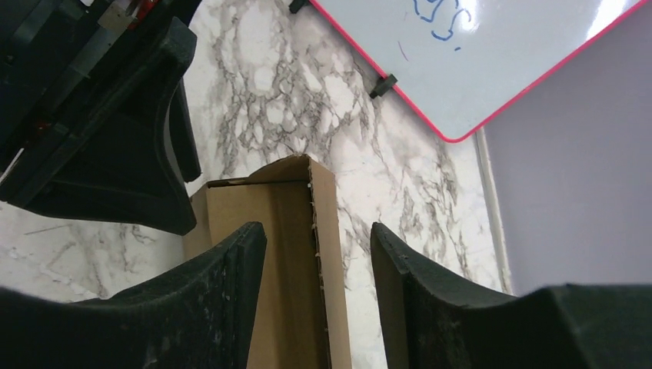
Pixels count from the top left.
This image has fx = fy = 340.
Is the box at (284, 197) positioned nearer to the camera than the whiteboard at (467, 51), or farther away from it? Answer with closer or farther. closer
From the camera's view, is the gripper positioned to the right of the black clip at (386, 84)? no
Toward the black clip at (386, 84): must the box at (284, 197) shift left or right in the frame? right
On the image's horizontal axis, does the box at (284, 197) fall left or right of the whiteboard at (467, 51)? left
Answer farther or closer: relative to the camera, which way must the box at (284, 197) move to reach the black clip at (386, 84)? farther
To reach the box at (284, 197), which vertical direction in the picture must the whiteboard at (467, 51) travel? down
Starting at the box at (284, 197) in the picture, would you move down or up to reach the black clip at (386, 84)? up
